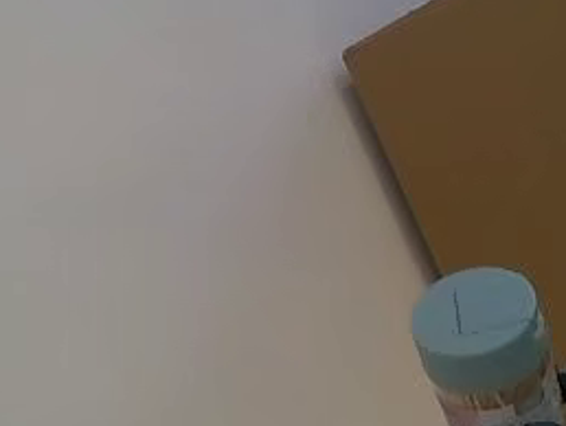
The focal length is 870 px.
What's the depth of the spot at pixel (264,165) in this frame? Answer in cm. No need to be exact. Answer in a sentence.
Measured from the camera, the spot at pixel (264,165) is 74 centimetres away.
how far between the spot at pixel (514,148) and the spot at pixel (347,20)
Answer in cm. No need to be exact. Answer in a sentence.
Measured point to point, the spot at pixel (514,148) and the spot at pixel (347,20) are 23 centimetres apart.
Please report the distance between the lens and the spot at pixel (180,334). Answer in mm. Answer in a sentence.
Along the camera's viewing axis, the spot at pixel (180,334) is 618 millimetres out.
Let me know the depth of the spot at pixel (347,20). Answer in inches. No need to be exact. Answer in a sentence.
The camera is separated from the spot at pixel (347,20) by 36 inches.
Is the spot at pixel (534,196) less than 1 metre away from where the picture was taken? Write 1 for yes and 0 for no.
1
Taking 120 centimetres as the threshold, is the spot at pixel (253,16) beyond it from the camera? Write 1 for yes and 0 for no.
0
